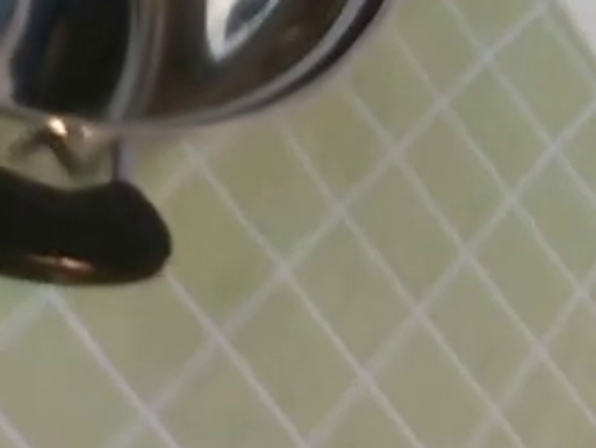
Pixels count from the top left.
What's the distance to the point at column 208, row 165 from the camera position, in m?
0.48 m.
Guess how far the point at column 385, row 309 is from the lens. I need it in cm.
51 cm.
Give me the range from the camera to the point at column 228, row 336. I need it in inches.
18 in.
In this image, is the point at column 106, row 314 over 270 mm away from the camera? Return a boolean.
True
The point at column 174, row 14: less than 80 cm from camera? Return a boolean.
True
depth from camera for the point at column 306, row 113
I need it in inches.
20 in.
